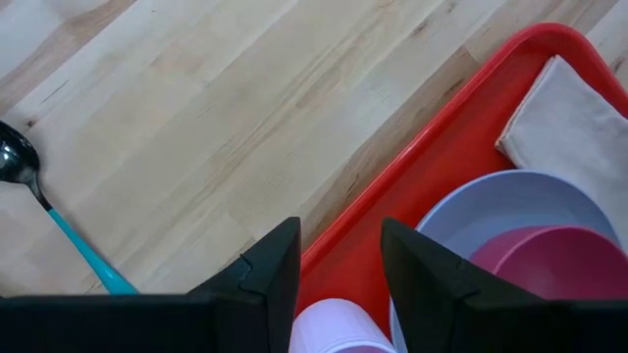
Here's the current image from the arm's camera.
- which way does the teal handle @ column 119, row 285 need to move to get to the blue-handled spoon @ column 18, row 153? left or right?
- left
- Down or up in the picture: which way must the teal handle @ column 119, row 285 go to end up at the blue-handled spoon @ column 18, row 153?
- up
